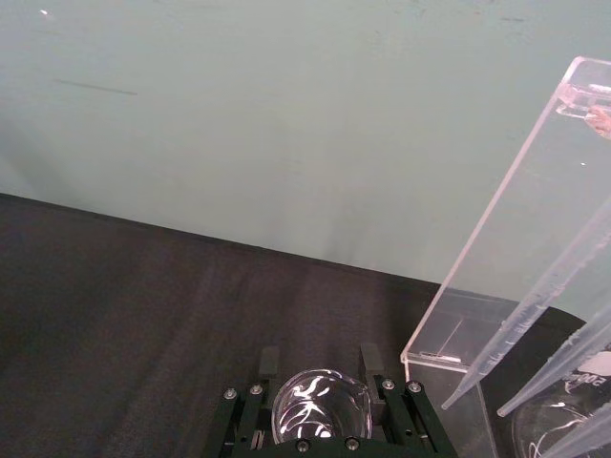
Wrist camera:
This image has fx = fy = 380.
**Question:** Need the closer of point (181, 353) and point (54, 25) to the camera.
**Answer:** point (181, 353)

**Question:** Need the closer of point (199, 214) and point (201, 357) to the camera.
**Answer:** point (201, 357)

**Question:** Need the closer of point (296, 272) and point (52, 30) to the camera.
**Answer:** point (296, 272)

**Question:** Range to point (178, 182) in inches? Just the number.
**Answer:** 24.5

